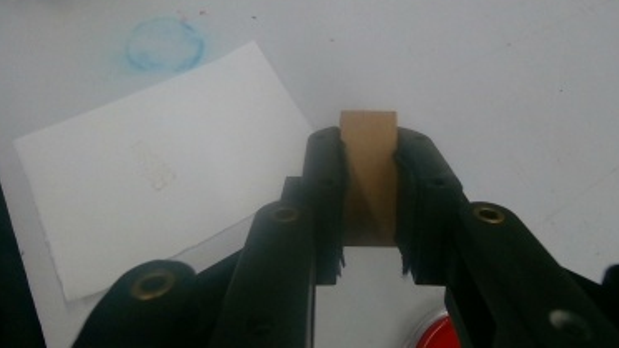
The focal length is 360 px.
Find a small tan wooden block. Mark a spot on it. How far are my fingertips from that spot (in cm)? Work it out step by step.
Where the fingertips would meet: pixel (365, 175), depth ≈ 11.2 cm
Small tan wooden block: pixel (368, 155), depth ≈ 9.9 cm
Forward = object depth - fingertip depth = 9.9 - 11.2 = -1.3 cm
Right of the fingertips ≈ 0.0 cm
Down from the fingertips ≈ -0.6 cm
Straight-line distance = sqrt(forward^2 + right^2 + down^2) = sqrt((-1.3)^2 + 0.0^2 + (-0.6)^2) = 1.4 cm
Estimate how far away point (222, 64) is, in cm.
23.6
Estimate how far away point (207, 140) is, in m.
0.21
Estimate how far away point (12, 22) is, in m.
0.22
